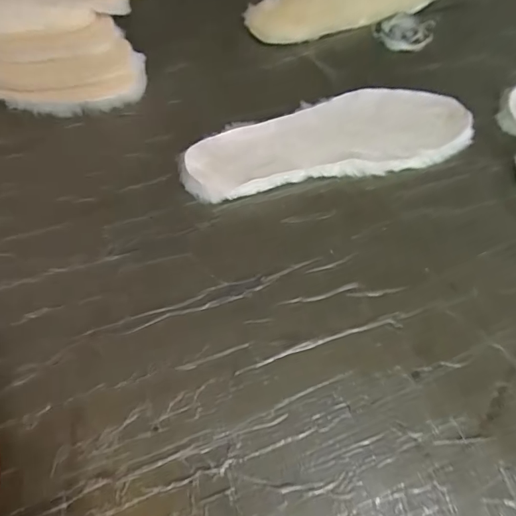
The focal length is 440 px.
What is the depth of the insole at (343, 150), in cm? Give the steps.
Opposite edges: (179, 167), (473, 115)
Actual size ≈ 28.6 cm
Size in pixels = √((473 - 179)² + (167 - 115)²) = 299 px
Distance = focal length × actual size / size in pixels = 440 × 28.6 / 299 = 42.1 cm
